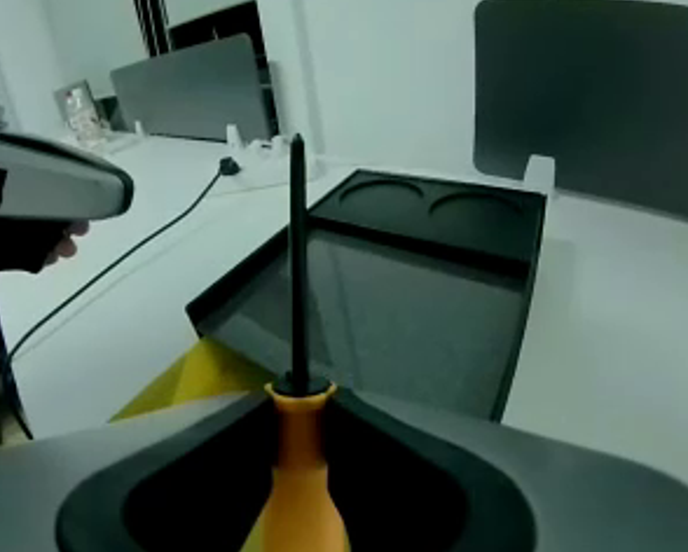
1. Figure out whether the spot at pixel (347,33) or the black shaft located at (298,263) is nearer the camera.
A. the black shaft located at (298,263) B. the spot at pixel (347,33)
A.
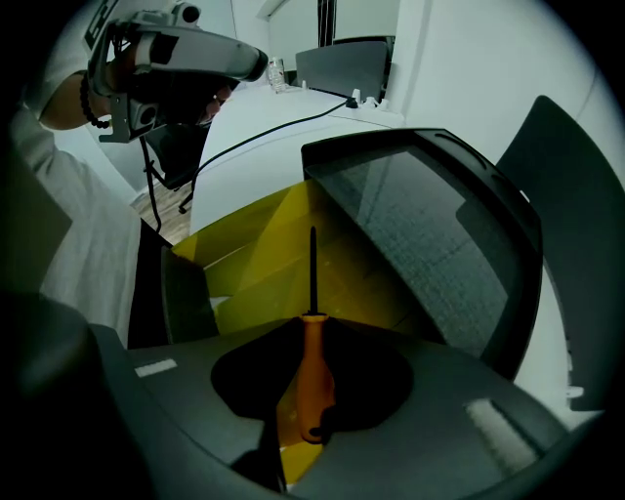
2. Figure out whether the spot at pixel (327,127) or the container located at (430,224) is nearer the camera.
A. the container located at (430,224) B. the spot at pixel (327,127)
A.
